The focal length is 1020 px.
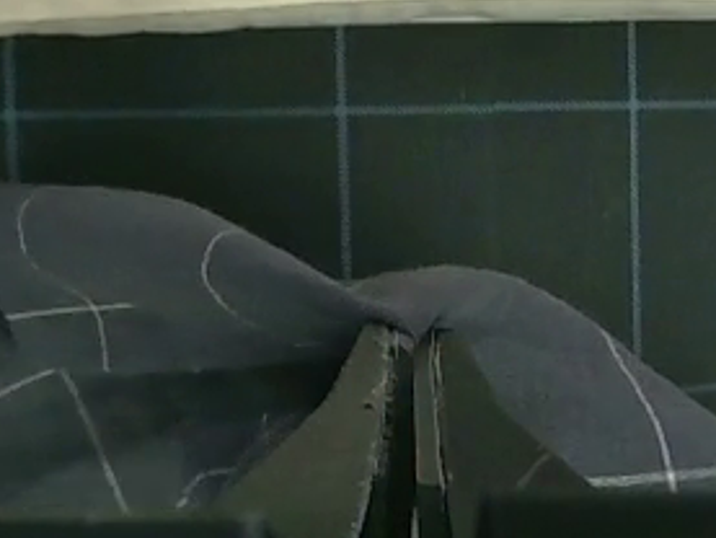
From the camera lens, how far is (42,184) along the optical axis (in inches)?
12.10

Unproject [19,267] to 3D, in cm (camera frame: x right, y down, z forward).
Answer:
(-9.6, -0.1, 29.6)

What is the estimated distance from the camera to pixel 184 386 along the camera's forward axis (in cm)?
29.6

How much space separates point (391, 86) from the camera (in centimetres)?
34.5

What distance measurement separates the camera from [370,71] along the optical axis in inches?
13.49

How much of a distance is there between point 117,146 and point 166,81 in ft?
0.085

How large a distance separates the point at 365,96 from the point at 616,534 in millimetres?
317

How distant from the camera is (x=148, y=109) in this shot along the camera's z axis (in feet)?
1.078

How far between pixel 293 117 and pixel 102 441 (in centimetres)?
11.9

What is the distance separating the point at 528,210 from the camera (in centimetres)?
35.9

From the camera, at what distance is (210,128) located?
0.333 meters

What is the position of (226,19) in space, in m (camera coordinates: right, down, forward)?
(-0.037, -0.070, 0.286)

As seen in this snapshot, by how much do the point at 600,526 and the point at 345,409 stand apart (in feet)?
0.250

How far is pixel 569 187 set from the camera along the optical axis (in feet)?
1.188

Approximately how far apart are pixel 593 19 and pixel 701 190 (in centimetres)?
8.7

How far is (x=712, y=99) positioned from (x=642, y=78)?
30 mm

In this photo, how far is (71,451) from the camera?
29.6 cm

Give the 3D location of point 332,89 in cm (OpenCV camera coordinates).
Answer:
(-0.8, -6.0, 34.1)
